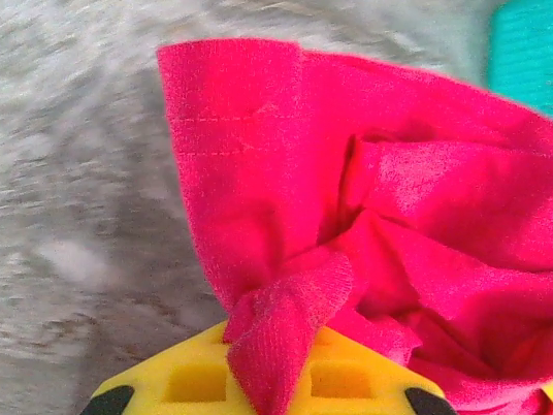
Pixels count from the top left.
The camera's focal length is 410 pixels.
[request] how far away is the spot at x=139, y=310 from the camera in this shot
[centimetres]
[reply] 16.1 centimetres
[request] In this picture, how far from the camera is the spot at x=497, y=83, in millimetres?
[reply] 412 millimetres
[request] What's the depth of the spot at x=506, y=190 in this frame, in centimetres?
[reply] 14.1 centimetres
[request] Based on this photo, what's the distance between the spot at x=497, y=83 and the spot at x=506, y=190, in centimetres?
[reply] 33.1 centimetres
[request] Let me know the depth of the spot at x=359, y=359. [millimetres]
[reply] 72 millimetres
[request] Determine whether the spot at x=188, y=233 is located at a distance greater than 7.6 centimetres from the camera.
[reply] yes
